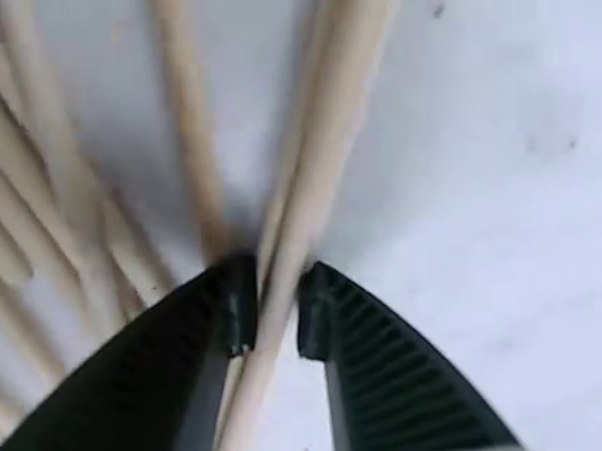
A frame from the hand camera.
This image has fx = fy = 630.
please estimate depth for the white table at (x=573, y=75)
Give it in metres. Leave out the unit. 0.097
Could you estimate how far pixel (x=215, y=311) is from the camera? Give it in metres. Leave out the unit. 0.110
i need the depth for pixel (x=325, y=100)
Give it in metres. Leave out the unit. 0.101
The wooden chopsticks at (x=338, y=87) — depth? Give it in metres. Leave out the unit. 0.099
